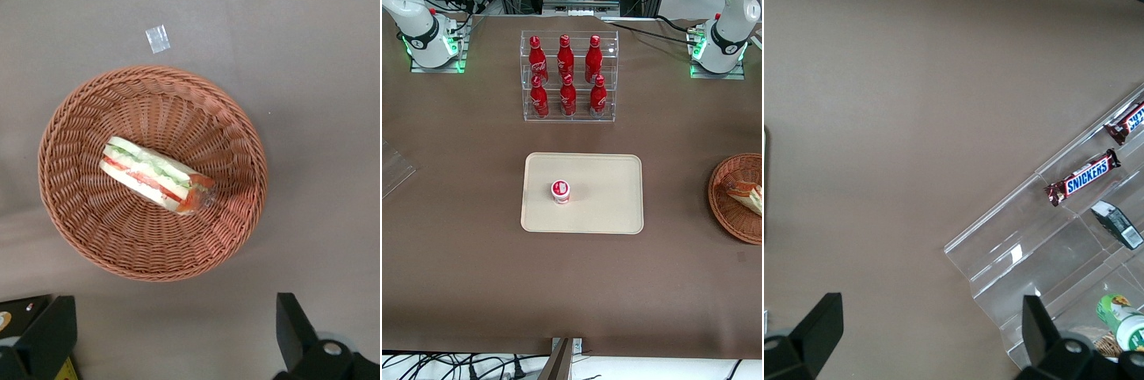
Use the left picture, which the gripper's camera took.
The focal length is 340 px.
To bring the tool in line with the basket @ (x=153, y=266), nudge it left.
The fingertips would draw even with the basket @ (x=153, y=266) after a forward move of 12.3 inches.
